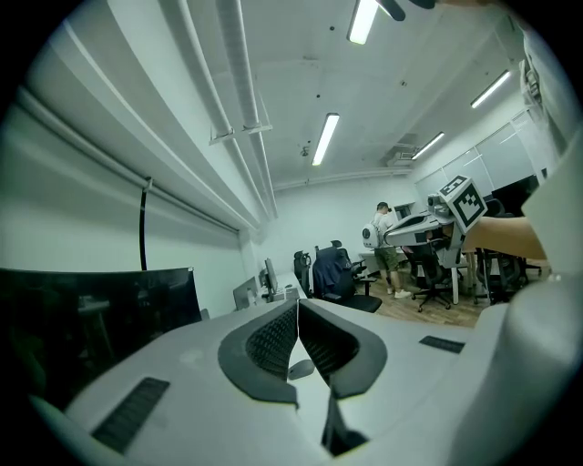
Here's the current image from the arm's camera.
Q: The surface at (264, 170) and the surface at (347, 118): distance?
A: About 2.21 m
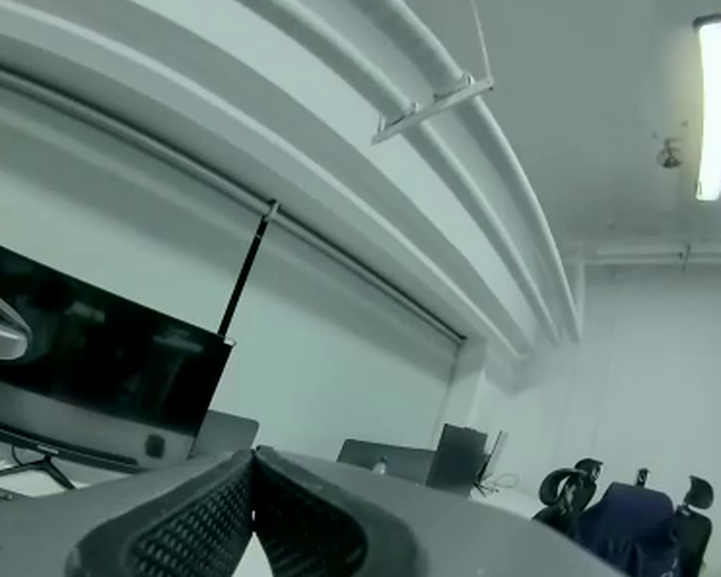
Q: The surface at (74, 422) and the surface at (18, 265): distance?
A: About 0.33 m
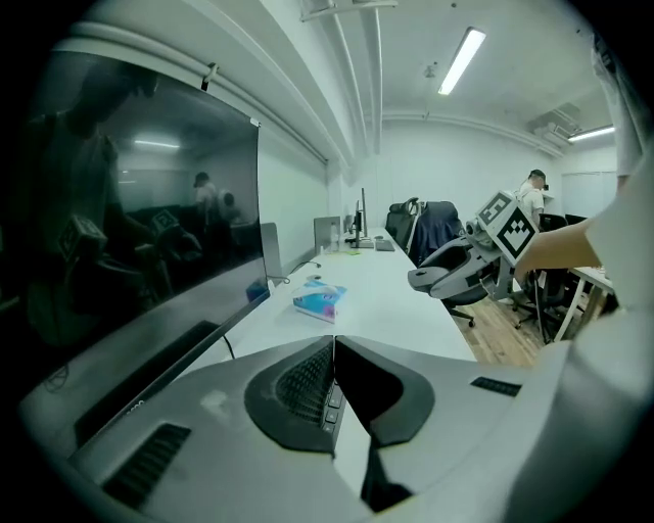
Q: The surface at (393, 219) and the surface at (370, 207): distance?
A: About 0.53 m
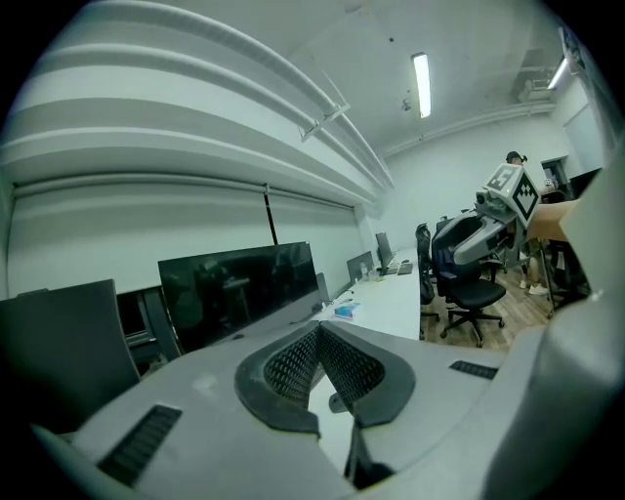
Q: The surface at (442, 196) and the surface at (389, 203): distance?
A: About 1.11 m
